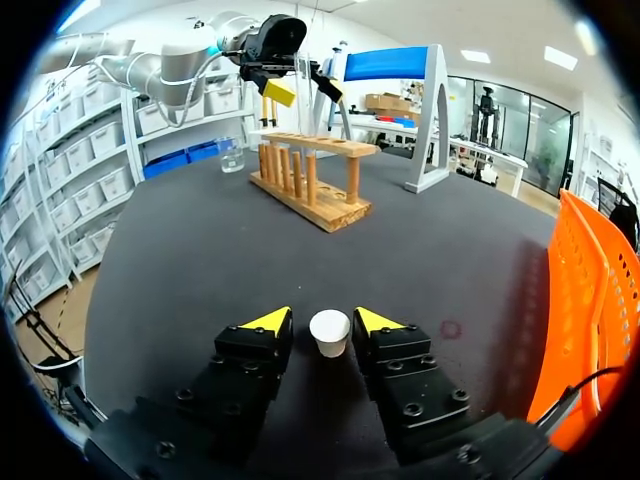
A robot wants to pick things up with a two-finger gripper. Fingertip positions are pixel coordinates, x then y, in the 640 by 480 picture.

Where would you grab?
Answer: [[293, 341], [365, 340]]

